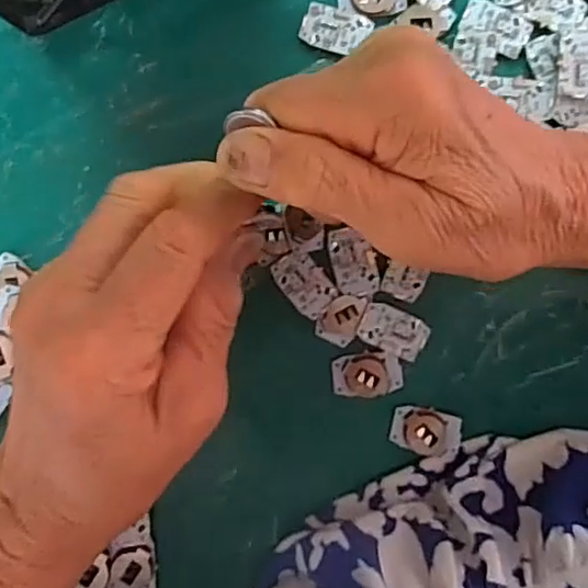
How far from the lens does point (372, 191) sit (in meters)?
0.178

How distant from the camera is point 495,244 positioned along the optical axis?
0.641ft

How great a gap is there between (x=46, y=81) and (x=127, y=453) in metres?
0.158

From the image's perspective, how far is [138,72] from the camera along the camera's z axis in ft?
0.851

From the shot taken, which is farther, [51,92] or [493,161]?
[51,92]

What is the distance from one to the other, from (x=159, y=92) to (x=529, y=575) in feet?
0.776

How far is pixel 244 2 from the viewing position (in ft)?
0.849

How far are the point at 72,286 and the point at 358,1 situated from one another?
0.168m

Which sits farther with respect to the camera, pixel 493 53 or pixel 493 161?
pixel 493 53

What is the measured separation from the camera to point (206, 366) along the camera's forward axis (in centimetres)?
21.8

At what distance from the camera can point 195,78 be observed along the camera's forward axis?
0.860 ft

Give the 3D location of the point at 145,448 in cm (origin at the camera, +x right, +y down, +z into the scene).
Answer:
(-4.7, 4.5, 20.7)

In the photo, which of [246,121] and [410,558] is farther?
[410,558]

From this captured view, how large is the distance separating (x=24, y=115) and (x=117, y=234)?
10.4cm

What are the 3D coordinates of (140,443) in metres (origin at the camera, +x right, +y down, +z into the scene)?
(-0.047, 0.043, 0.205)

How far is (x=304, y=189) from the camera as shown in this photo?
18.0 cm

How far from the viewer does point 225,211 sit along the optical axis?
20.6 centimetres

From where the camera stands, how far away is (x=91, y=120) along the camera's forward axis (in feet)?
0.861

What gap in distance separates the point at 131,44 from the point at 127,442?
0.162 metres

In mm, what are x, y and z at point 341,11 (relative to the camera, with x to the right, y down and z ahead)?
(20, -123, 257)

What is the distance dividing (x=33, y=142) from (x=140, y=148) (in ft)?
0.152
